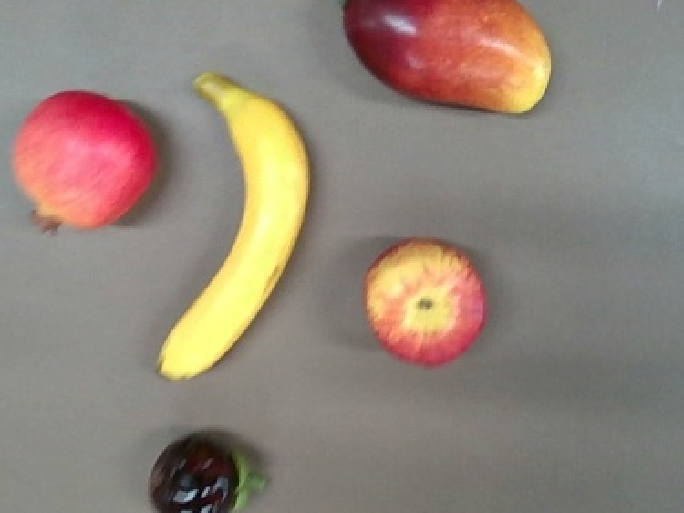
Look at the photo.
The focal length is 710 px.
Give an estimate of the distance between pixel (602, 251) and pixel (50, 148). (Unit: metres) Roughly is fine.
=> I get 0.34 metres.
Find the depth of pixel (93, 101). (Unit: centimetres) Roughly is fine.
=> The depth is 40 centimetres.
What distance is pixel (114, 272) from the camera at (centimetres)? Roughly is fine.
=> Estimated at 46 centimetres.
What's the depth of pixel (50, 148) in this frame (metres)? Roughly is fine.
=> Close to 0.38 metres.
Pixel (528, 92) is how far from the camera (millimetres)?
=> Depth: 407 millimetres.
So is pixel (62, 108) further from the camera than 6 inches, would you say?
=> yep
